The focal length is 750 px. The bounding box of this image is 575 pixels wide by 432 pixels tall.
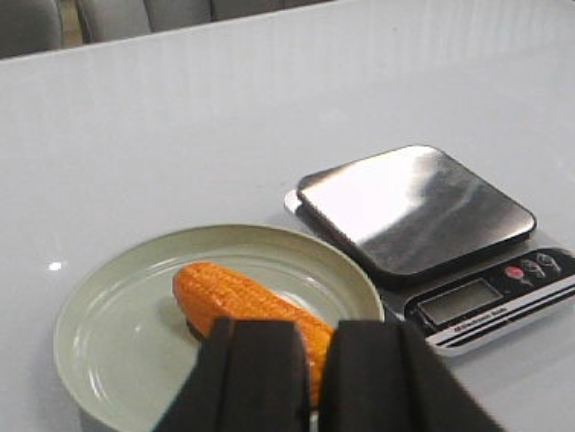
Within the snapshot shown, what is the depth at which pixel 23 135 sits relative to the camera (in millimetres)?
734

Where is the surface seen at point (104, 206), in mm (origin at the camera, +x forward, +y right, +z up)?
(625, -151, 8)

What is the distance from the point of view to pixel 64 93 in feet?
2.672

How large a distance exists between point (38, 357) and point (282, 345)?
412 mm

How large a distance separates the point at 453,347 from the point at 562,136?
35.7 centimetres

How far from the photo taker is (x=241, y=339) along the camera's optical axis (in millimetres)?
106

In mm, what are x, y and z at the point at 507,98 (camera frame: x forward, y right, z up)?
(791, 235, 126)

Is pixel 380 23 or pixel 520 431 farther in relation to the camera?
pixel 380 23

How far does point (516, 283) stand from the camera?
1.609ft

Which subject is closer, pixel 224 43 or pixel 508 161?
pixel 508 161

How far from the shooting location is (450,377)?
0.310 ft

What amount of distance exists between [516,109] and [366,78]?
170 millimetres

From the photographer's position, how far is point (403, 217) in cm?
53.0

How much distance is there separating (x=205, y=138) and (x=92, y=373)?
32.4 centimetres

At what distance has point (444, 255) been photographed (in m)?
0.493

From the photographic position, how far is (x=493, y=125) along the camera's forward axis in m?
0.737

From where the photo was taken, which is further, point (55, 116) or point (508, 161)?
point (55, 116)

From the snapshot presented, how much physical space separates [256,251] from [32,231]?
18.8 cm

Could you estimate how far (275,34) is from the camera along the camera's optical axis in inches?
37.66

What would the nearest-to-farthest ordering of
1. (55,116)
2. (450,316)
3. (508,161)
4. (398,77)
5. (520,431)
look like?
(520,431)
(450,316)
(508,161)
(55,116)
(398,77)

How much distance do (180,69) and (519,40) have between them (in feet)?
1.390

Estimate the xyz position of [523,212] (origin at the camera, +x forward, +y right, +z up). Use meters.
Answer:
(0.536, 0.171, 0.002)

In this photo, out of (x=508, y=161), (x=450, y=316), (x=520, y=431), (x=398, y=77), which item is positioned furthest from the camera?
(x=398, y=77)
